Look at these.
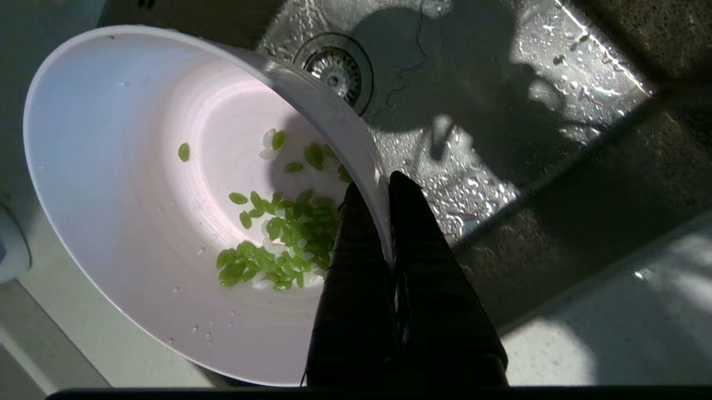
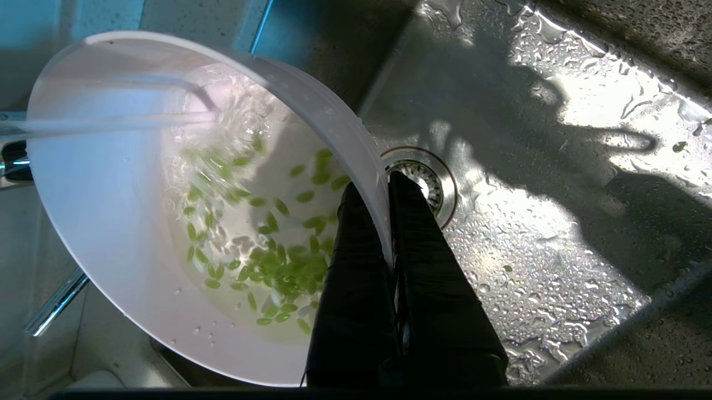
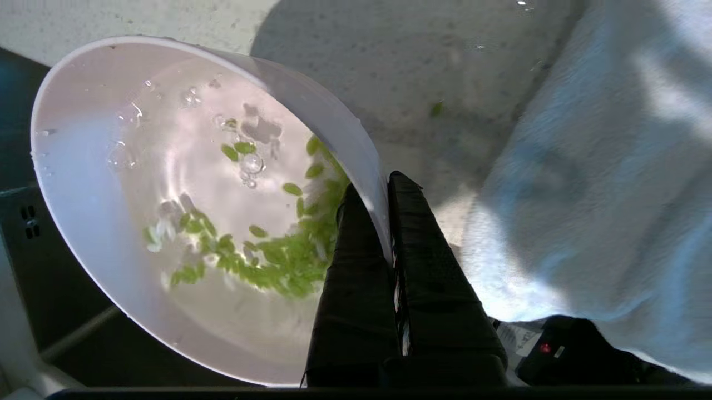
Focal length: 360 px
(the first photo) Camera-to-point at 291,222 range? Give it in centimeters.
14.9
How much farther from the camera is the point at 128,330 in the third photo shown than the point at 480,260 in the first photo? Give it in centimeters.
18.9
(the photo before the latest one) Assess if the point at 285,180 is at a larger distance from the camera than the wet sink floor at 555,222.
No
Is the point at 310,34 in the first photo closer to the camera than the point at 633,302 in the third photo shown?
No
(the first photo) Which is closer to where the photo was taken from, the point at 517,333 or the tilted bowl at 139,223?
tilted bowl at 139,223
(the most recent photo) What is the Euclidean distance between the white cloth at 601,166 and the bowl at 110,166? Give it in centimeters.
20.9
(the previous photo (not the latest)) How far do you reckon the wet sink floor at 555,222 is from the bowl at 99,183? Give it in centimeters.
39.0
